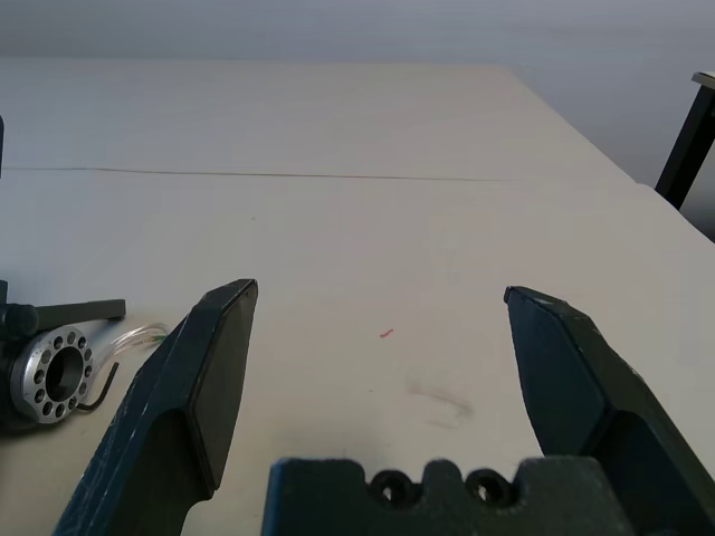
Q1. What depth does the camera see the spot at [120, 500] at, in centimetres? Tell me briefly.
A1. In camera coordinates, the spot at [120, 500] has a depth of 6.0 cm.

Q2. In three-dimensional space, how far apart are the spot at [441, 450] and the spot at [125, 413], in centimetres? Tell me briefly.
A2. The 3D distance between the spot at [441, 450] and the spot at [125, 413] comes to 15.4 cm.

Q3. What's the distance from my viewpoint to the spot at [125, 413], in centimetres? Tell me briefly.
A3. The camera is separated from the spot at [125, 413] by 7.3 cm.

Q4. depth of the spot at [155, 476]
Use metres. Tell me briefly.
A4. The spot at [155, 476] sits 0.071 m from the camera.

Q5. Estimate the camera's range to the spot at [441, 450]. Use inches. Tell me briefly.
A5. Along the camera's viewing axis, the spot at [441, 450] is 7.6 in out.

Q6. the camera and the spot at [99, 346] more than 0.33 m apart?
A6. No.

